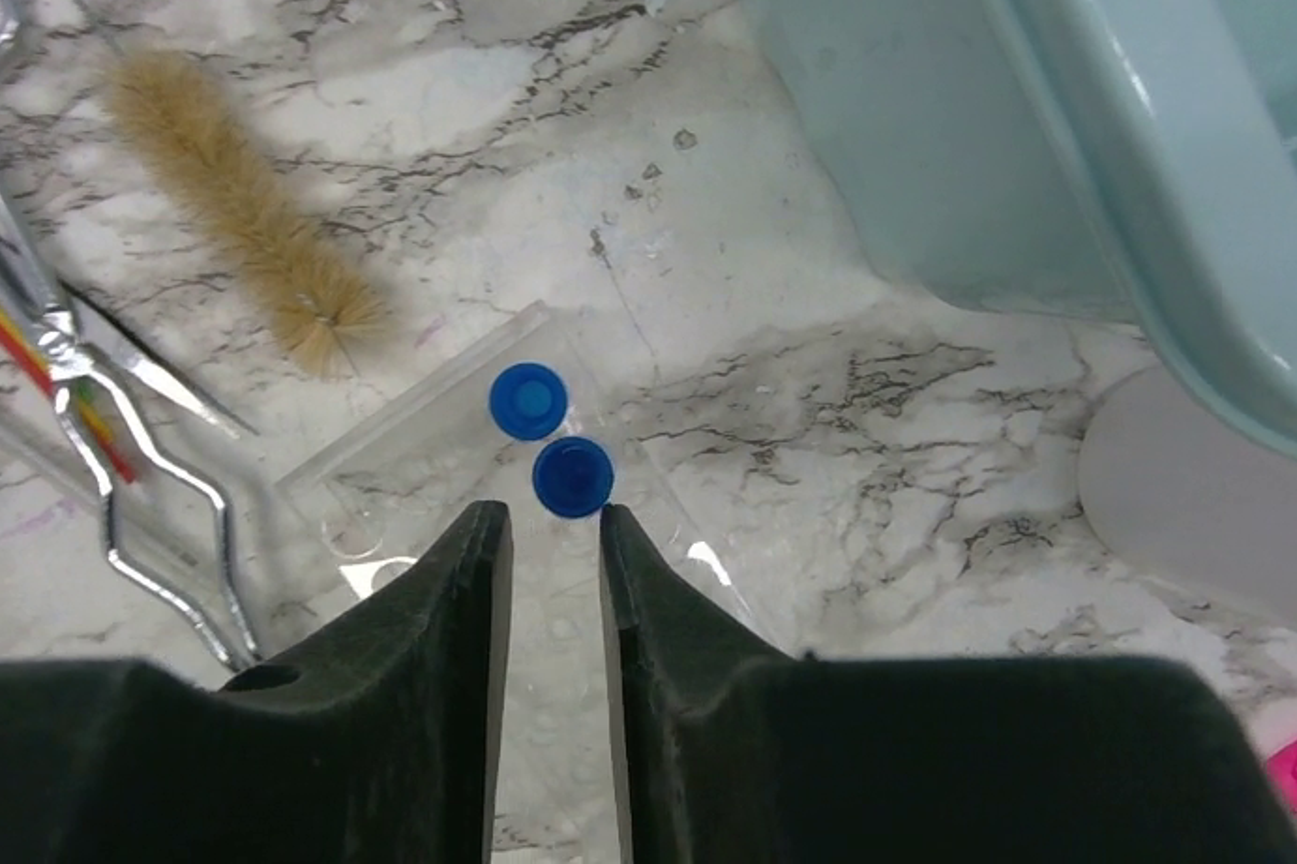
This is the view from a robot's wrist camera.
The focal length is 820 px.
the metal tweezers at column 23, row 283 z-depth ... 0.213 meters
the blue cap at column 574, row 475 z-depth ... 0.130 meters
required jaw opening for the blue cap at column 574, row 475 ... 0.013 meters
